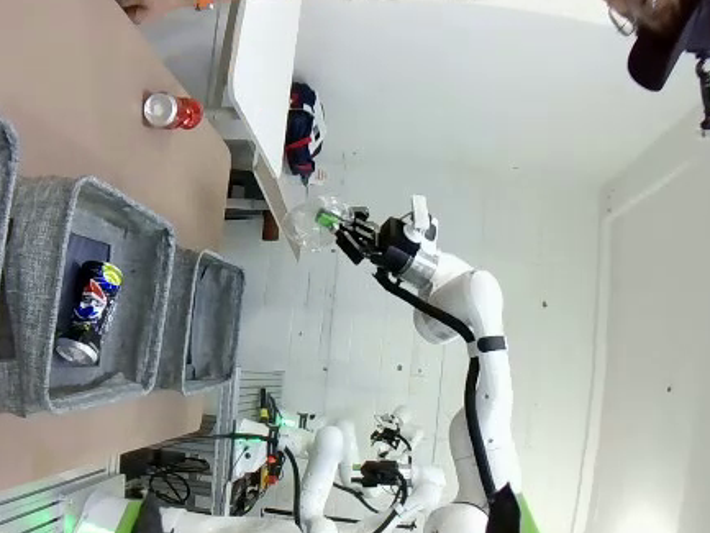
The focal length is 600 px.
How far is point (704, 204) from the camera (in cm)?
208.4
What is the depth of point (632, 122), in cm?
240.8
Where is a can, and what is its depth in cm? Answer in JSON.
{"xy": [79, 343], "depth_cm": 62.1}
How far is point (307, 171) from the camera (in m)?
2.864
